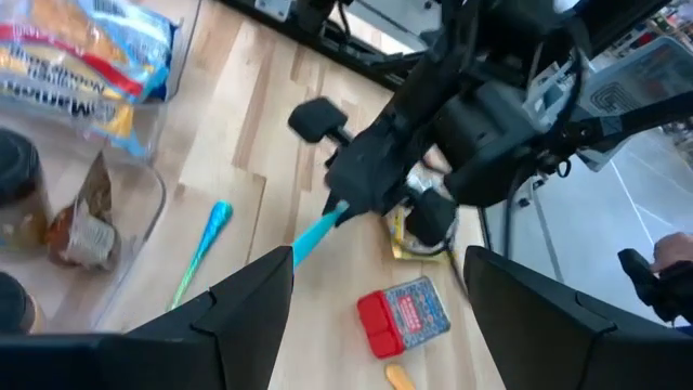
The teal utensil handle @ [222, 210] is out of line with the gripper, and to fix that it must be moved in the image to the right.
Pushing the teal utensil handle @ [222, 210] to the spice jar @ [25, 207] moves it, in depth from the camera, closer
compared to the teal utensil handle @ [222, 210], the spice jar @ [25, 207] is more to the left in this shot.
